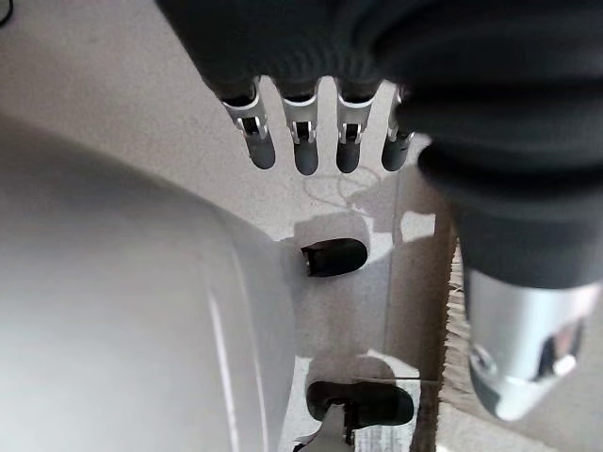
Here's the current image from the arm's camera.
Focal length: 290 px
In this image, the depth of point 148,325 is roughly 113 mm.
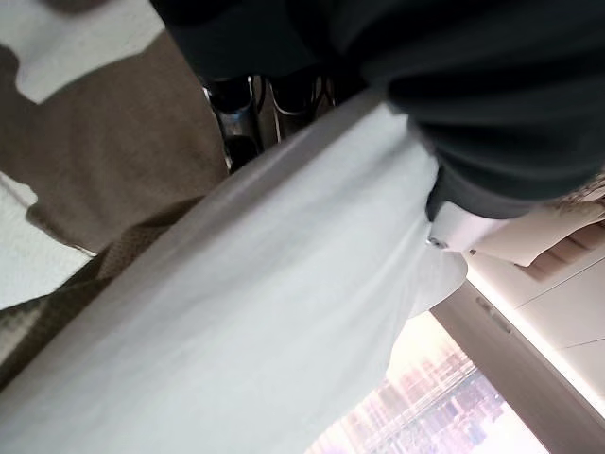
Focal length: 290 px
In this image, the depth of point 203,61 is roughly 83 mm.
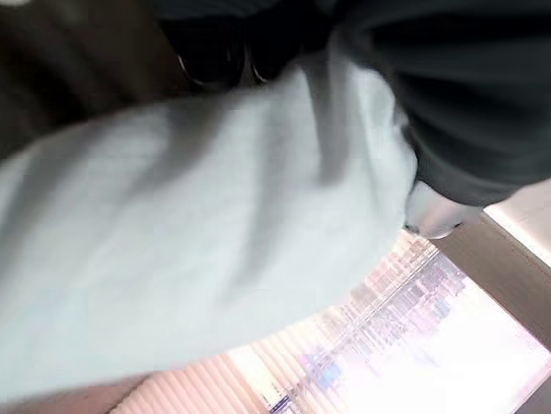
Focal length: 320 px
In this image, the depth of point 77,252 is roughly 85 mm.
